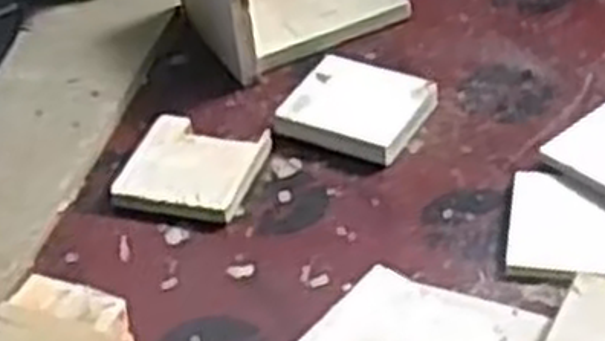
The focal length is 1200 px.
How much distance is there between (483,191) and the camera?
2.591 feet

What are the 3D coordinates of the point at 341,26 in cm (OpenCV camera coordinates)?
(3.0, -11.1, 92.7)

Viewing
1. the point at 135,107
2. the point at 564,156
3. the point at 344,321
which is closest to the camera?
the point at 344,321

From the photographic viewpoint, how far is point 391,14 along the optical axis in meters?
0.941

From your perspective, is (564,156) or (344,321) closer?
(344,321)

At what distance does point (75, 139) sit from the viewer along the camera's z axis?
861 millimetres

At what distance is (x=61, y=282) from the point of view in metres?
0.736

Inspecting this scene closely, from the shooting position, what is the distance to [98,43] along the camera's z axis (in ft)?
3.085

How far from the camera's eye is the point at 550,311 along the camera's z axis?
2.301 feet

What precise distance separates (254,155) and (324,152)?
50mm

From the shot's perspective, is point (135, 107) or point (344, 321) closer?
point (344, 321)

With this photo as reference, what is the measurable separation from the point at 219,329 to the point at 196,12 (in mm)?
325

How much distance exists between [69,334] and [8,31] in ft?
1.002

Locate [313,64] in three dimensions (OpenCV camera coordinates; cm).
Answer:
(0.9, -8.1, 91.6)

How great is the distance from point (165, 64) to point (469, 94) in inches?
9.49

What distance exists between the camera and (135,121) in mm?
875

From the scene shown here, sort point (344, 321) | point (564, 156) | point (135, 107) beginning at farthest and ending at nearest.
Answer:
point (135, 107) > point (564, 156) > point (344, 321)

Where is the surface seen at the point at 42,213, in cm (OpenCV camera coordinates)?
(-17.4, 2.8, 80.6)

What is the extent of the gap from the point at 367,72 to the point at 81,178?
215 mm

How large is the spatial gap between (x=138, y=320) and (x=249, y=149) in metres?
0.152

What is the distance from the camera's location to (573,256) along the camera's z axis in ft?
2.397

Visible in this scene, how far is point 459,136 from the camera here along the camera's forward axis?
32.93 inches
